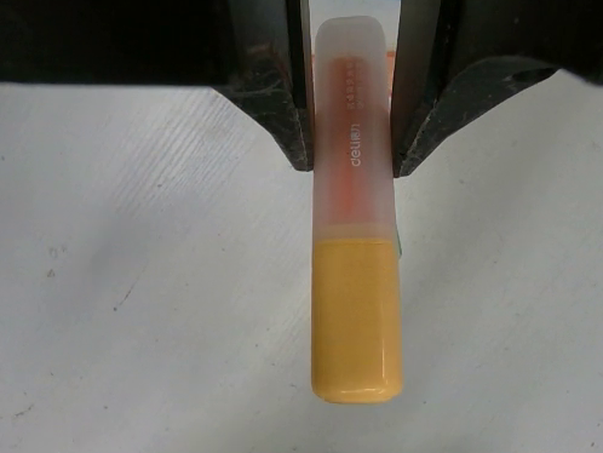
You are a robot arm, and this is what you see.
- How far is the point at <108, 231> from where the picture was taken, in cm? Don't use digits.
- thirty-two centimetres
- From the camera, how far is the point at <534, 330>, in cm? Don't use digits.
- thirty-two centimetres
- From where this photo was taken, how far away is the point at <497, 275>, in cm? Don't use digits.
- thirty-one centimetres
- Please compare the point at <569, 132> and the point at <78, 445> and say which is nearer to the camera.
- the point at <569, 132>
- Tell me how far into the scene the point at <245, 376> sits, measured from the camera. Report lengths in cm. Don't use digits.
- thirty-three centimetres
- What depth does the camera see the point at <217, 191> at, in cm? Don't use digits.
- thirty-one centimetres
